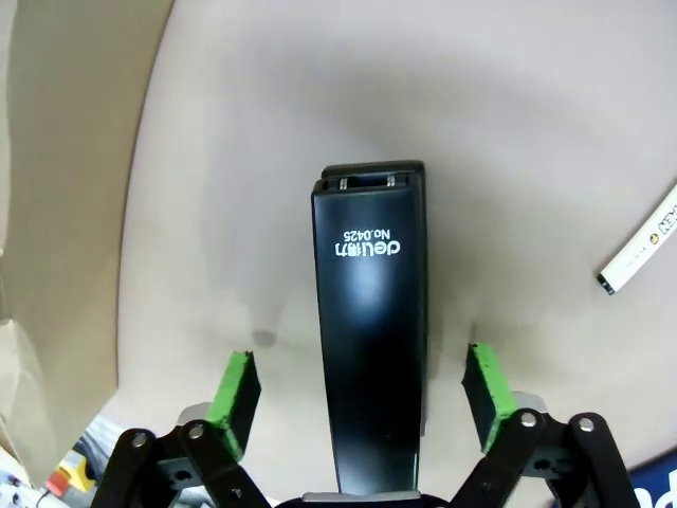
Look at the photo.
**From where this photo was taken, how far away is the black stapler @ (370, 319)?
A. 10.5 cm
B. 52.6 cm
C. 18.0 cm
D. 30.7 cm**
A.

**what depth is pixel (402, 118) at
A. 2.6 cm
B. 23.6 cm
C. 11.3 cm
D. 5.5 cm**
C.

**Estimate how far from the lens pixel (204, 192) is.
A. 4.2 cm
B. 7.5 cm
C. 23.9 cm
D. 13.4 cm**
D.

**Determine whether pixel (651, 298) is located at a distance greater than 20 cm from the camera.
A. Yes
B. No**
B.

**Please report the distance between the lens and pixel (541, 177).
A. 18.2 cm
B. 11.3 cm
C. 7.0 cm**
B.

